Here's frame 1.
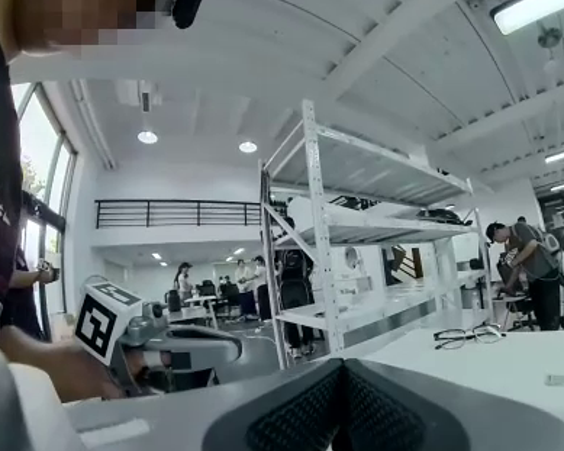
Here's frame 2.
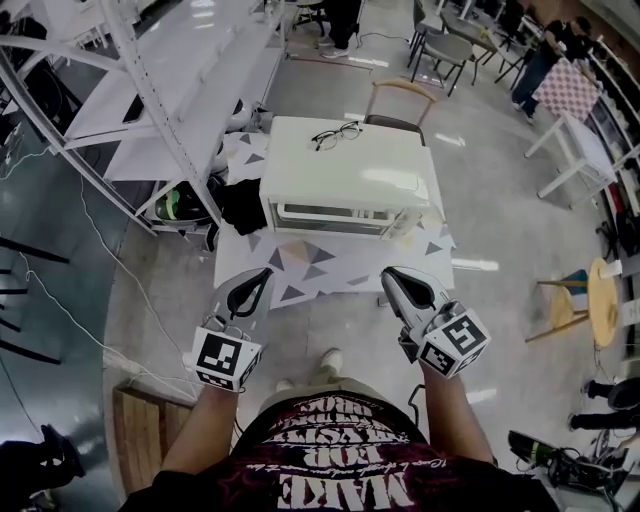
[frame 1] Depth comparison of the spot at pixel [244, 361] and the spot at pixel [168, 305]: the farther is the spot at pixel [244, 361].
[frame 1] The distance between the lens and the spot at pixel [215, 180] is 7.16 m.
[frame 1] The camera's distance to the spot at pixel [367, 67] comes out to 1.44 m.
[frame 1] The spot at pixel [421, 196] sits 1.86 m from the camera.
